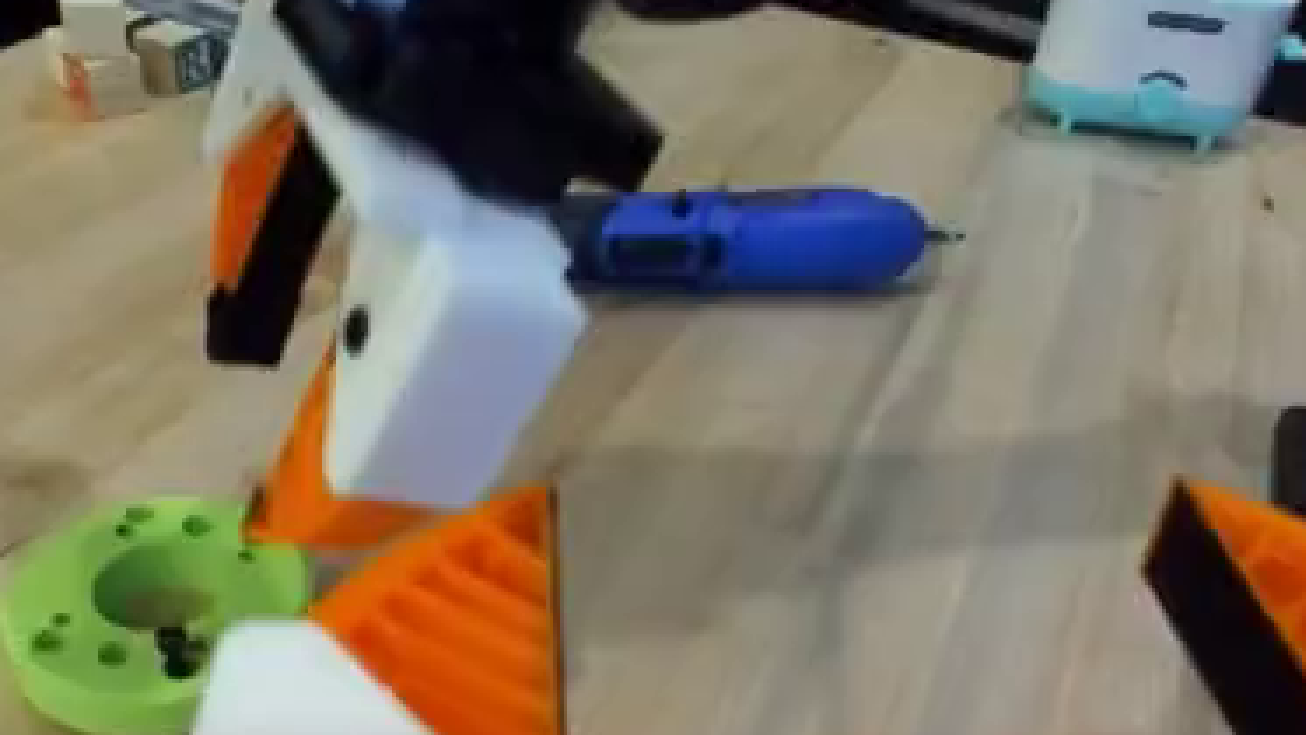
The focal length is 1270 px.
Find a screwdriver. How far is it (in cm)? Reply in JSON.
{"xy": [740, 243], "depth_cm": 55.8}
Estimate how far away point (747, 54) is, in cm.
84.5
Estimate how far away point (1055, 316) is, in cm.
59.6
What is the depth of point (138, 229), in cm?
58.1
